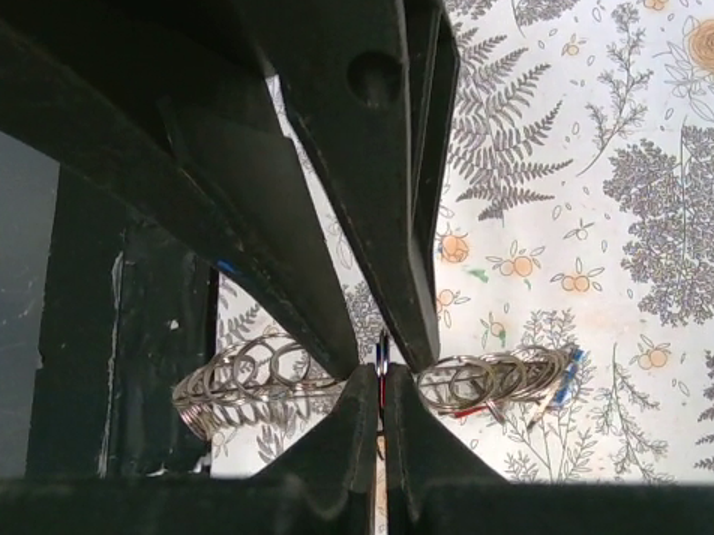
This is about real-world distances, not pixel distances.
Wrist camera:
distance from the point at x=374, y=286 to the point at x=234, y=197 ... 33 mm.
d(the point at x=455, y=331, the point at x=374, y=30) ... 291 mm.
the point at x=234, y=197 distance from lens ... 105 mm.
